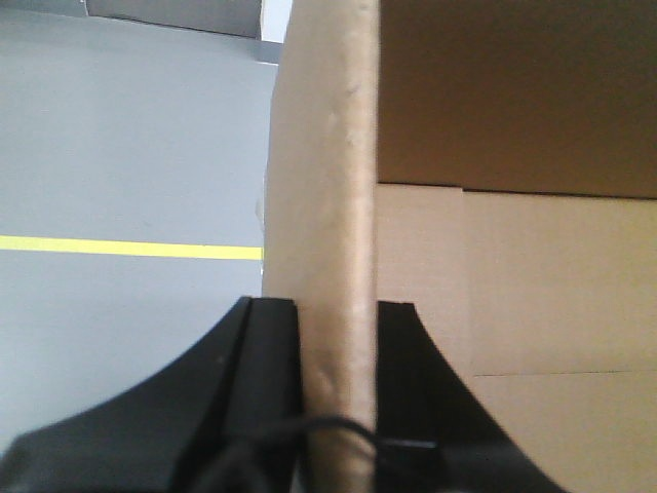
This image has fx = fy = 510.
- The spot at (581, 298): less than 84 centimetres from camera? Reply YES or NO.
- YES
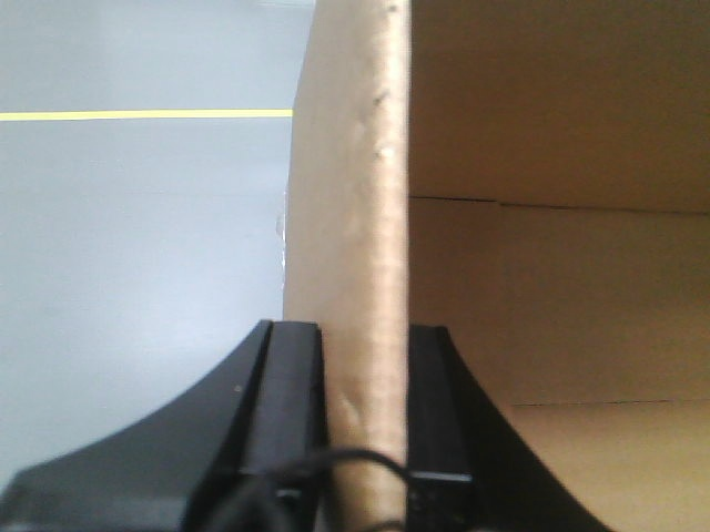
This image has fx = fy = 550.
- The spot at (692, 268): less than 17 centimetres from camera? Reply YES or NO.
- NO
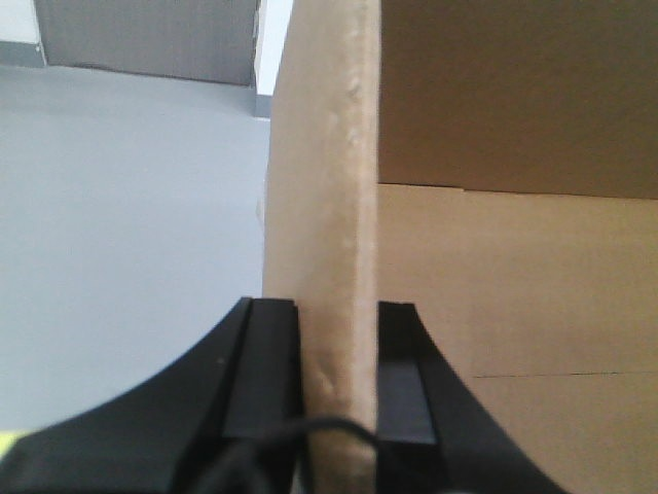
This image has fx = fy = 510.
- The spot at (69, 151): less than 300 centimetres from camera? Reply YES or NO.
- YES
